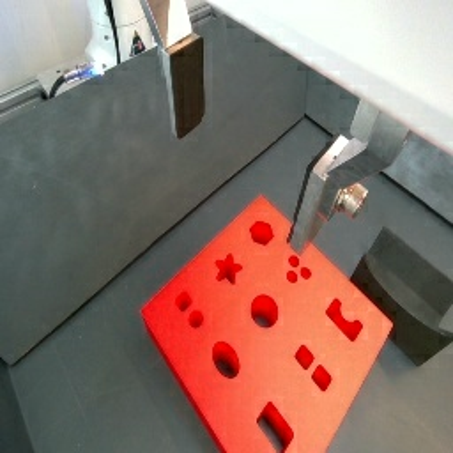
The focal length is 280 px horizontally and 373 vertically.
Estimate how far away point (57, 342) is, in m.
0.377
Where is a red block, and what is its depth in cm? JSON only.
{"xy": [271, 347], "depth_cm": 33.0}
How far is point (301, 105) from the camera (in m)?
0.623
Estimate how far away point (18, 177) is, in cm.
32.2
